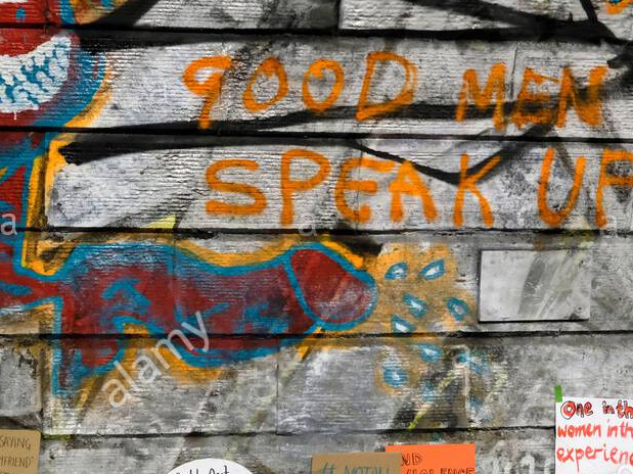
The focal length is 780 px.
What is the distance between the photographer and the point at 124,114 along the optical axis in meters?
2.61

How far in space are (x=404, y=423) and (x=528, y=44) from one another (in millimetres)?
1407

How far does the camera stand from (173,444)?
9.04ft

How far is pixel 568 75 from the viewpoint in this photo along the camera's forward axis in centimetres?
286

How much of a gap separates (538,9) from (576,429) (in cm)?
152

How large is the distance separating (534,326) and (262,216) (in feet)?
3.55

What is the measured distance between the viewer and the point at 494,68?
2.81 m

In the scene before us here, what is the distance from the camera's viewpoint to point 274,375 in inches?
110

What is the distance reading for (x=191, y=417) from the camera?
2.75 m

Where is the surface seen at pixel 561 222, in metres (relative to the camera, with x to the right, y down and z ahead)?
(0.87, -0.05, 2.92)

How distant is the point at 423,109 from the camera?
2.78m

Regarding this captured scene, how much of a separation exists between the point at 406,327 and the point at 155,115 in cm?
115

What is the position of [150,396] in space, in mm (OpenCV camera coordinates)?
(-590, 569, 2722)

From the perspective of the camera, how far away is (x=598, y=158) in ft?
9.55

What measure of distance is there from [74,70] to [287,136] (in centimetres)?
75

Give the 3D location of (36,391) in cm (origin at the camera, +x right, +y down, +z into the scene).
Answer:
(-98, 54, 265)

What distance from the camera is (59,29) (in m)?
2.55

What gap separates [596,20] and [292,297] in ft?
4.66
